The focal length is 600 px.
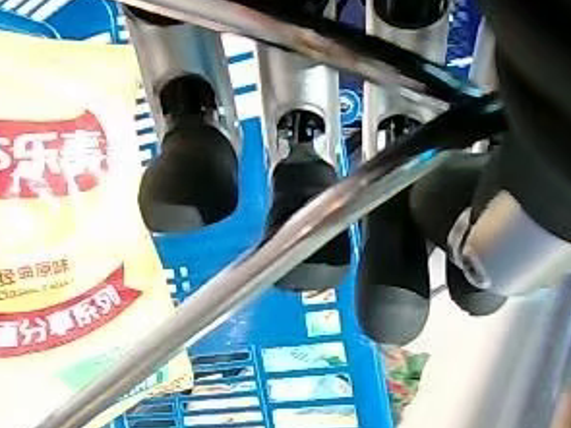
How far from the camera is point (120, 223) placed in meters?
0.31

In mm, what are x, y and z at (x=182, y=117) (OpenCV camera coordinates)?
(-22, -20, 133)

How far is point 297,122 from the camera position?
146mm

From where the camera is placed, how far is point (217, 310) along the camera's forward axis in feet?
0.33

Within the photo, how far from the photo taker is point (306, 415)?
1.242 ft

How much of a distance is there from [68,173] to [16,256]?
0.05m

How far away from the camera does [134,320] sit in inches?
11.95

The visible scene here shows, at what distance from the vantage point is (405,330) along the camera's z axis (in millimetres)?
134

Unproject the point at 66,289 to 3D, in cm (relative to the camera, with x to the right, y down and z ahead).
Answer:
(-10.1, 3.6, 28.2)

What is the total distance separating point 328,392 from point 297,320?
5.0 cm

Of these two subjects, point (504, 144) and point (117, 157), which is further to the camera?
point (117, 157)

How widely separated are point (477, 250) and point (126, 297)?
0.770ft

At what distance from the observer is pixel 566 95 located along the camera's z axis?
0.06 m

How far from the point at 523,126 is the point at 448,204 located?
0.05 metres

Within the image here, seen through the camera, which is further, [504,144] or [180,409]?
[180,409]

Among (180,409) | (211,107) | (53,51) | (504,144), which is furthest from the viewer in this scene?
(180,409)

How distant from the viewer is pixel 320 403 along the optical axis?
361 millimetres

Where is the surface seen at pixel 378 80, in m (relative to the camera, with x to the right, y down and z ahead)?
(0.015, -0.022, 0.102)

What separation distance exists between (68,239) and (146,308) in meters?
0.05

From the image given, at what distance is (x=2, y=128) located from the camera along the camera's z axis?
10.76 inches

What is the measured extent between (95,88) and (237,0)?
0.765 feet

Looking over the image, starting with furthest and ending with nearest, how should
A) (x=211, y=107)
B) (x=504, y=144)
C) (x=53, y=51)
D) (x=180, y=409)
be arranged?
(x=180, y=409), (x=53, y=51), (x=211, y=107), (x=504, y=144)
